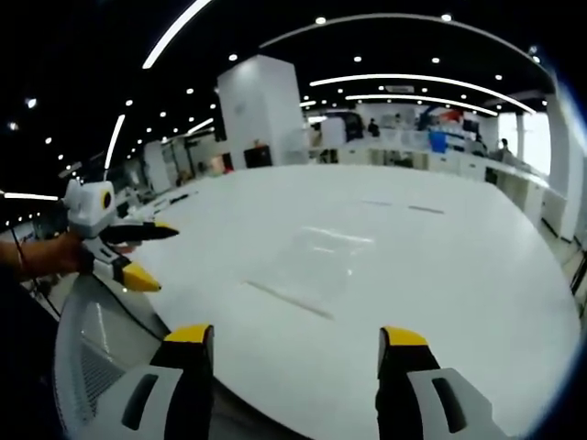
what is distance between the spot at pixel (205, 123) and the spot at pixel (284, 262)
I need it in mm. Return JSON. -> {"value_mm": 6111}
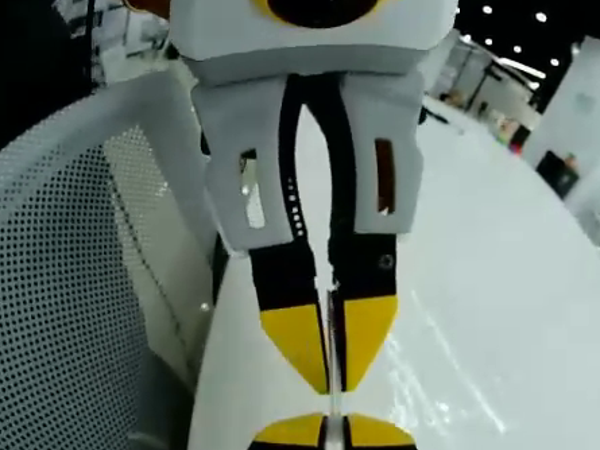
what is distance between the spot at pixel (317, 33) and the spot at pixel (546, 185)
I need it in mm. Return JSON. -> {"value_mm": 1478}
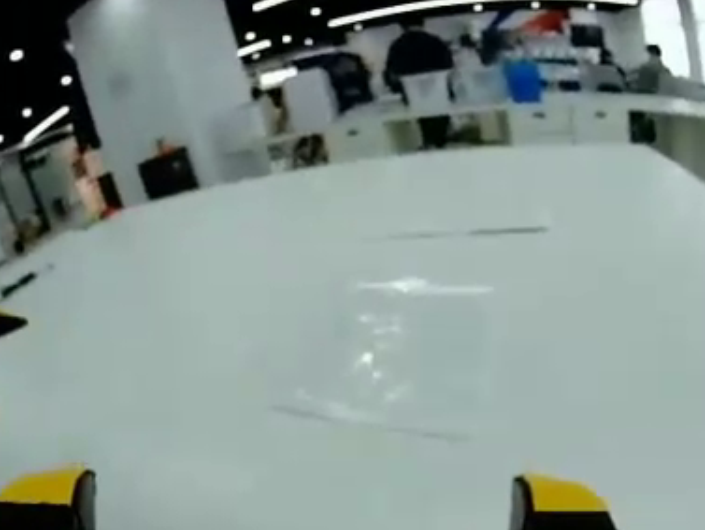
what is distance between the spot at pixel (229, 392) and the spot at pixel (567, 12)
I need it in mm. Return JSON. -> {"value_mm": 7438}
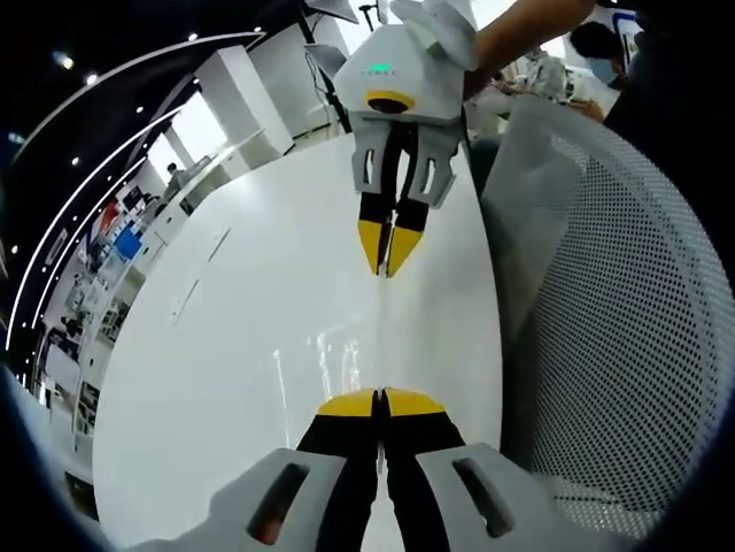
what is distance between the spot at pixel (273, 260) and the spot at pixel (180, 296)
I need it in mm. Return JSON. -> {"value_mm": 317}
